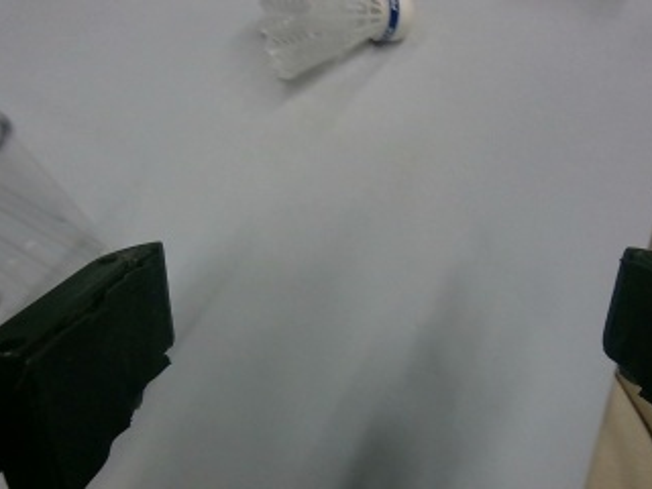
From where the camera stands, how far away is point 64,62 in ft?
0.797

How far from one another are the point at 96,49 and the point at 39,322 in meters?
0.235

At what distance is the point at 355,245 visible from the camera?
7.48 inches

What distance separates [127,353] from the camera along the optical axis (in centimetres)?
7.5

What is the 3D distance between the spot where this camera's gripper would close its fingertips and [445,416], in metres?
0.076

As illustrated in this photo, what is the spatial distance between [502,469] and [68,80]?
0.885ft

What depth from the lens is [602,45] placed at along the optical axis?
0.250 m

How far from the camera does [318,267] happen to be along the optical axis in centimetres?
18.5

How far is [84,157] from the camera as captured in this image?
21.2 centimetres

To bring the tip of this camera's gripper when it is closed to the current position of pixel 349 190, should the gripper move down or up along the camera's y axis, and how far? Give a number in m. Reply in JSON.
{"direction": "up", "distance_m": 0.032}

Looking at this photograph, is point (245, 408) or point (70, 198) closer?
point (245, 408)

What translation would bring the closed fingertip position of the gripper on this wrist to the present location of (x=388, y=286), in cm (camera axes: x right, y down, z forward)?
(1.1, 1.0, 6.8)

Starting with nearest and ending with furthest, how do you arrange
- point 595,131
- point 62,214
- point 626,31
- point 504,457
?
point 504,457 < point 62,214 < point 595,131 < point 626,31

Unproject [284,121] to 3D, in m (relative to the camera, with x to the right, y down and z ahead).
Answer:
(-0.021, -0.062, 0.223)

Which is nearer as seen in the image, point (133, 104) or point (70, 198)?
point (70, 198)

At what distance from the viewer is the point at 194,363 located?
0.167 metres

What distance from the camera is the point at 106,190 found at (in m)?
0.203

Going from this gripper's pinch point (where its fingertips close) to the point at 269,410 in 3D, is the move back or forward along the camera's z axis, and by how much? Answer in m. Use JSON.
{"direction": "forward", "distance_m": 0.046}

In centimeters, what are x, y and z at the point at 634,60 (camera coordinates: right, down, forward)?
(17.8, -10.6, 24.5)

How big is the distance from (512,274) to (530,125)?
0.287ft

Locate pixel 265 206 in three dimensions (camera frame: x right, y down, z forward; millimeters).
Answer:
(-27, -17, 199)

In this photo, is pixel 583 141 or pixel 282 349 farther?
pixel 583 141

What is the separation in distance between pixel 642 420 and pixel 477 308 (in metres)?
0.107

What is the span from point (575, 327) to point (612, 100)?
13.6 centimetres

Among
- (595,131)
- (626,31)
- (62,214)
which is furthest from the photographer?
(626,31)

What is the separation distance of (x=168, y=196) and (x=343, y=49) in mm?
122

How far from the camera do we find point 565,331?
172 millimetres
